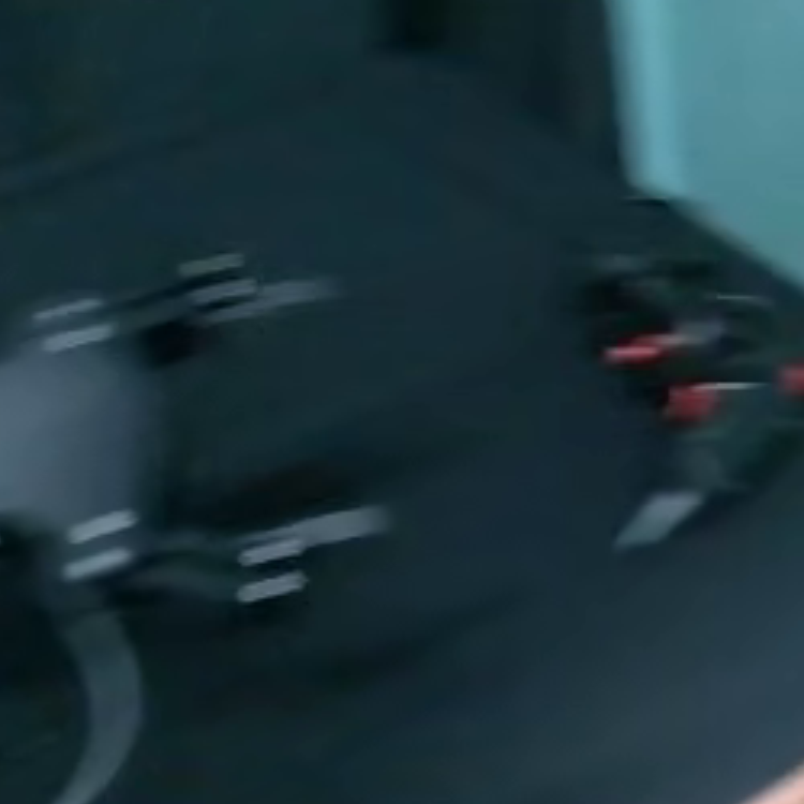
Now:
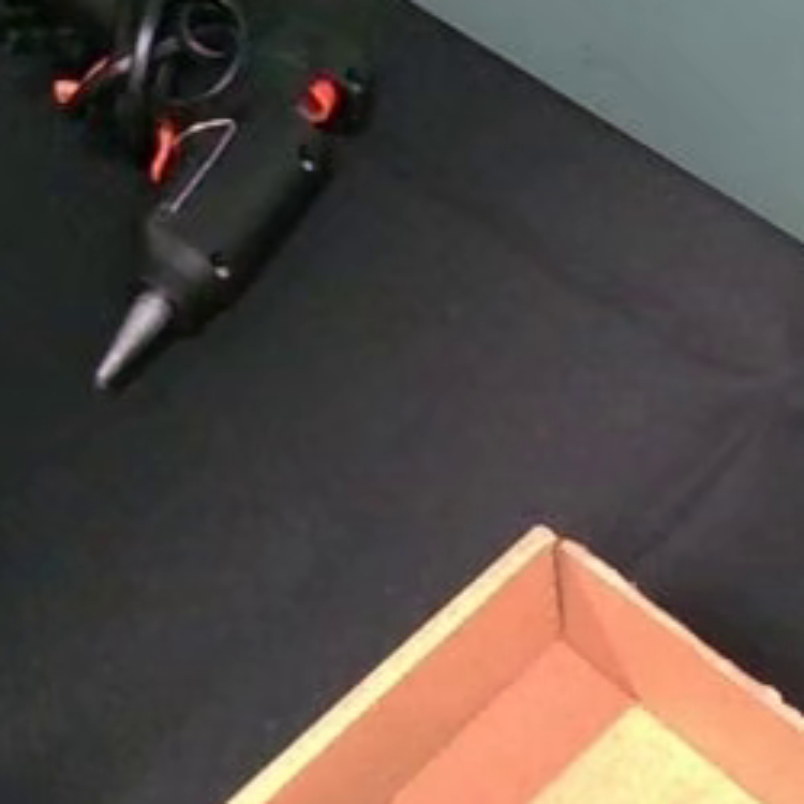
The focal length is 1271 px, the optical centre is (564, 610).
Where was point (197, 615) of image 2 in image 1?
[693, 710]
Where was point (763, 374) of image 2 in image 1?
out of view
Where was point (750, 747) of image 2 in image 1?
out of view
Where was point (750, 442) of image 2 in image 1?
out of view
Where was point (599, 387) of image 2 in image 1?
out of view
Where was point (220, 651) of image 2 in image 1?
[708, 736]
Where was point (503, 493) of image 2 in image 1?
out of view
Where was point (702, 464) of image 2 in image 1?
out of view
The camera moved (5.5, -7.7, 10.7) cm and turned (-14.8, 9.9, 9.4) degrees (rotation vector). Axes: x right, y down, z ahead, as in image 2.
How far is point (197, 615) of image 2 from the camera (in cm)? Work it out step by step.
Match in image 1: (693, 710)
Lens distortion: small
Without the rotation = (693, 710) rotated by (14.8, -9.9, -9.4) degrees = (460, 375)
Shift in x = 460 − 197 = 263 px
Pixels from centre = 460 − 564 = -104 px
Depth = (focal length × move right − pixels from centre × move ahead) / shift = (1271 × 5.5 − (-104) × 10.7) / 263 = (6990.5 − (-1112.8)) / 263 = 8103.3 / 263 = 30.8 cm
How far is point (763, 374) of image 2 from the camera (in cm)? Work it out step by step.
Match in image 1: out of view, so can't triangulate
Depth by eye ≈ 33.3 cm
